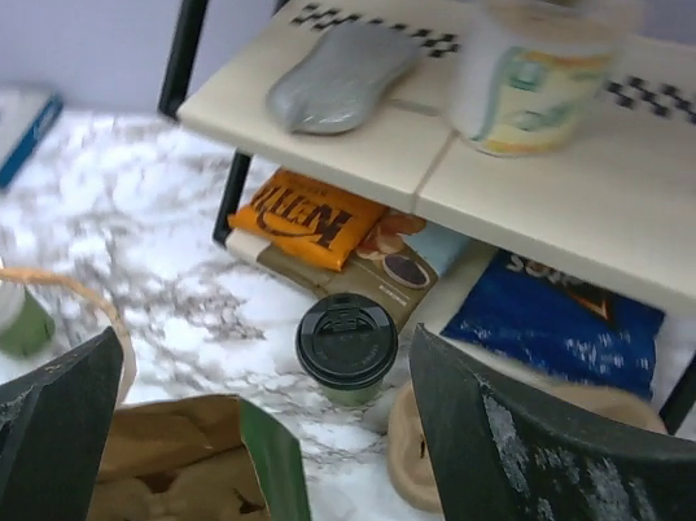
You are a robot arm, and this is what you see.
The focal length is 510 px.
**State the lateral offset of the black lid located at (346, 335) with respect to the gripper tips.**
6.1 centimetres to the right.

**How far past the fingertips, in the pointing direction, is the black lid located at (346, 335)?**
16.8 centimetres.

